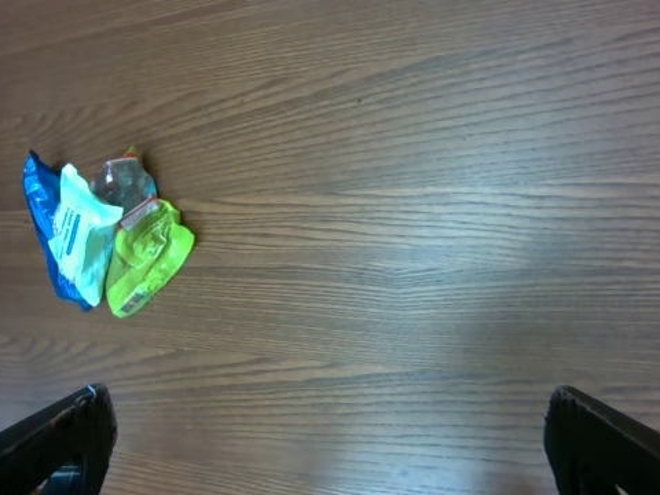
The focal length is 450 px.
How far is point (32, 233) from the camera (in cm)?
56.5
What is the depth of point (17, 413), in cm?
56.6
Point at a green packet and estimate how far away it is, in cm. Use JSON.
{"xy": [153, 241], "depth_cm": 46.1}
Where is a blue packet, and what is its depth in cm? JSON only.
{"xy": [39, 178], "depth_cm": 50.4}
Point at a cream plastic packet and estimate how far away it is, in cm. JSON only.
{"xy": [85, 217], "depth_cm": 43.5}
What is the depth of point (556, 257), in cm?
36.8
